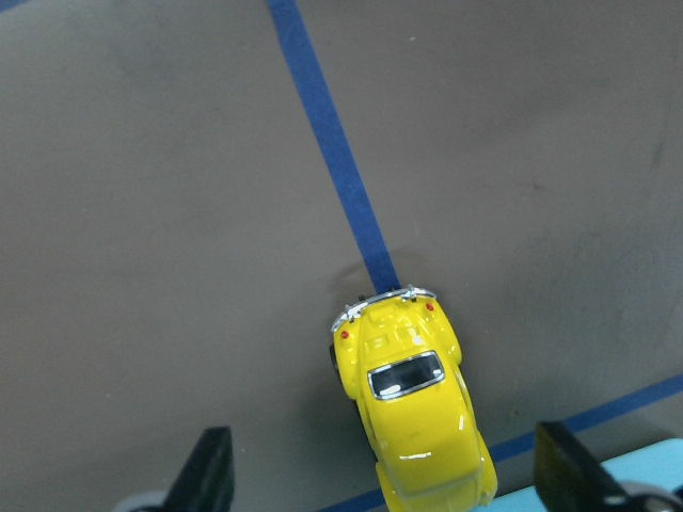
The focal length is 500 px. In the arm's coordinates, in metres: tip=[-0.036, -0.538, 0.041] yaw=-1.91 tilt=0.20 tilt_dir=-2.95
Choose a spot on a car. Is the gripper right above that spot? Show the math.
Car: at (395, 351)
Going straight down, the gripper lands at: (374, 414)
Offset right in the image: about 0.008 m
Offset up in the image: about 0.019 m
Image right, in the arm's axes = (cos(yaw), sin(yaw)) = (cos(-1.91), sin(-1.91)) = (-0.333, -0.943)
Image up, in the arm's axes = (-sin(yaw), cos(yaw)) = (0.943, -0.333)
Move = offset right * image right + offset up * image up = 0.008 * (-0.333, -0.943) + 0.019 * (0.943, -0.333) = (0.015, -0.014) m
New position = tip + move = (-0.036, -0.538) + (0.015, -0.014) = (-0.021, -0.552) m
Distance to move = sqrt(0.015^2 + (-0.014)^2) = 0.021 m
Lined up (within 0.02 m)? 0.021 >= 0.02, so no
